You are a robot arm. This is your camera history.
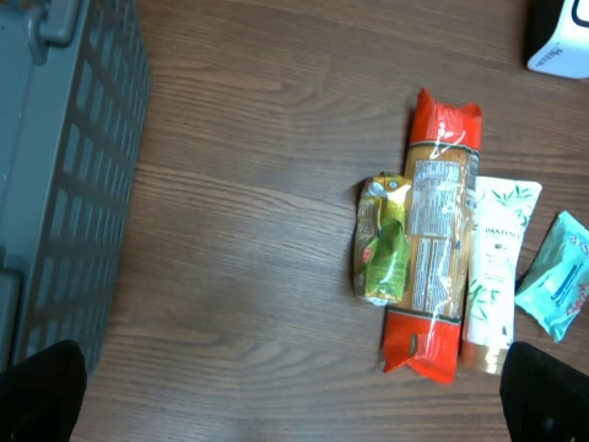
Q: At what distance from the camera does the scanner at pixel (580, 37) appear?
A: around 17.1 inches
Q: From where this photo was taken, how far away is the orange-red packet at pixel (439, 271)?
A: around 16.1 inches
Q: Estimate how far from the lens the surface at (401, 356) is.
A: around 15.9 inches
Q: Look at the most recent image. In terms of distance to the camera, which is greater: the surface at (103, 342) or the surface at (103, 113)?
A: the surface at (103, 342)
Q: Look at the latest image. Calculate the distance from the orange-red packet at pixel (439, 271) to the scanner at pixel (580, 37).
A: around 11.8 inches
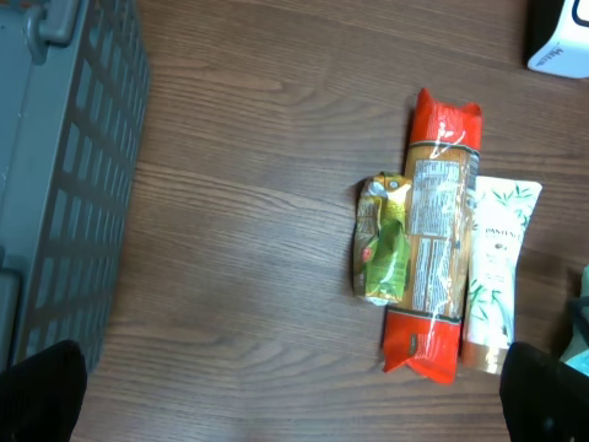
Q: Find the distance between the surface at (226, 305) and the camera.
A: around 16.6 inches
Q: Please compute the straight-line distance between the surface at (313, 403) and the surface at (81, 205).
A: around 12.4 inches
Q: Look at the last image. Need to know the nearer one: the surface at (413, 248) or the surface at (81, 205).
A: the surface at (81, 205)
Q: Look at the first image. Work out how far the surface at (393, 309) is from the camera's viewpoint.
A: around 16.6 inches
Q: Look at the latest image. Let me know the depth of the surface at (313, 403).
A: around 16.7 inches
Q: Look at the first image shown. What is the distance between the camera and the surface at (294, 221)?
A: around 17.3 inches
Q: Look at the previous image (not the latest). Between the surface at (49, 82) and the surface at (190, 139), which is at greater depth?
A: the surface at (190, 139)
